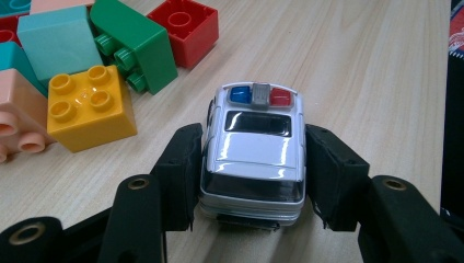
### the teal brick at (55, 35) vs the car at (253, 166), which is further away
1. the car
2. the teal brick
2.

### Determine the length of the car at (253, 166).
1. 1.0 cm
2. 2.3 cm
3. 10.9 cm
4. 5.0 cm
4.

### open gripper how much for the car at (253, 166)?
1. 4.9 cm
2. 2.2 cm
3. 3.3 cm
3.

